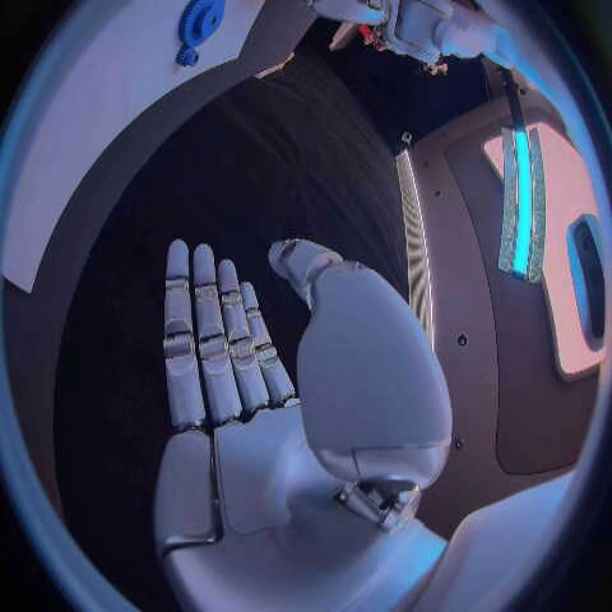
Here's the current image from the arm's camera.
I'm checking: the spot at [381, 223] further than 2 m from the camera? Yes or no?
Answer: no
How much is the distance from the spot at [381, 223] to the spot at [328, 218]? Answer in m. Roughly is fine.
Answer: 0.7
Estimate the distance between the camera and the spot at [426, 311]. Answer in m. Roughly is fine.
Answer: 1.3
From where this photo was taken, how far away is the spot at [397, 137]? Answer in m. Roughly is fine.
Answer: 1.8
